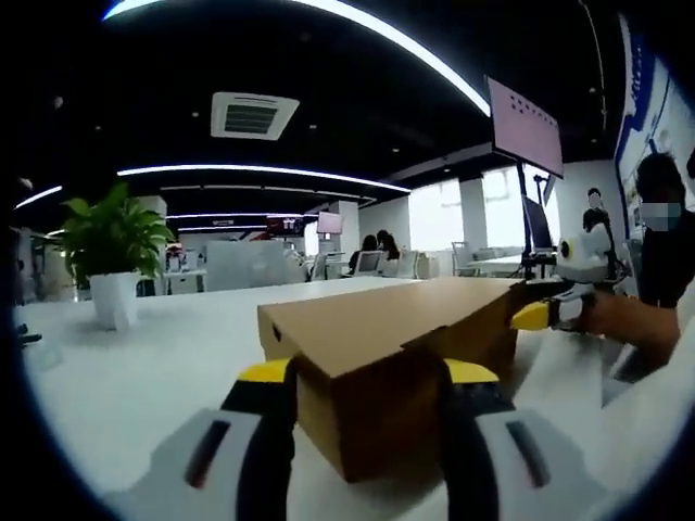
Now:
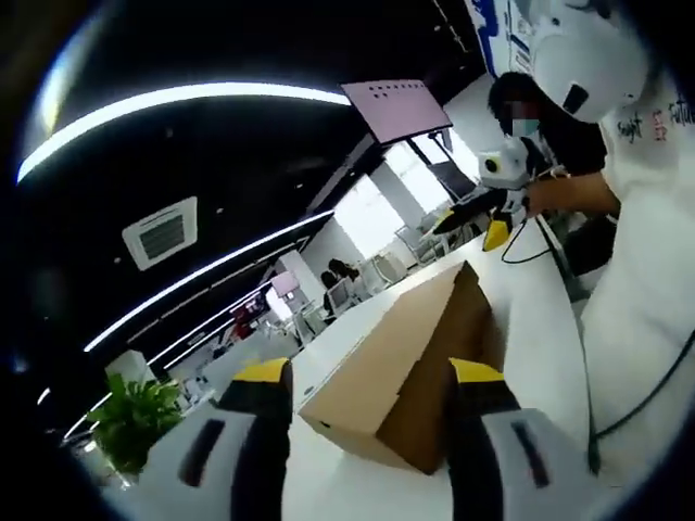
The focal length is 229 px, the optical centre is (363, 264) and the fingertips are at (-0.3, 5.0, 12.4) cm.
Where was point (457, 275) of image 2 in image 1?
[506, 291]
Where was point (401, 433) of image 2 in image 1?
[355, 407]
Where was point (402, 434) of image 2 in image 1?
[355, 409]
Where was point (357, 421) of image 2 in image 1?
[318, 351]
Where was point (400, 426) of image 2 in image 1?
[359, 397]
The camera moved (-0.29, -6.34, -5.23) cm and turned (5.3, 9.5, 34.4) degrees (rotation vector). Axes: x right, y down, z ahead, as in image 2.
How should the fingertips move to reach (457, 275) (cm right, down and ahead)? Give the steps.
Match in image 1: (506, 291)
Lens distortion: too large to triangulate
Estimated depth ≈ 31.8 cm
Right of the camera ≈ 13.8 cm
Down from the camera ≈ 1.6 cm
From the fingertips = (right, down, depth) - fingertips = (13.8, 1.6, 31.8) - (-0.3, 5.0, 12.4) = (14.1, -3.4, 19.4) cm
If I closed now, would that point be between the fingertips? no
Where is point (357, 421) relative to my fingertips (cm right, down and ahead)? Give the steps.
Match in image 1: (318, 351)
Lens distortion: too large to triangulate
Estimated depth ≈ 15.7 cm
Right of the camera ≈ -0.5 cm
Down from the camera ≈ 13.1 cm
From the fingertips = (right, down, depth) - fingertips = (-0.5, 13.1, 15.7) - (-0.3, 5.0, 12.4) = (-0.2, 8.1, 3.3) cm
If I closed now, would that point be between the fingertips? no
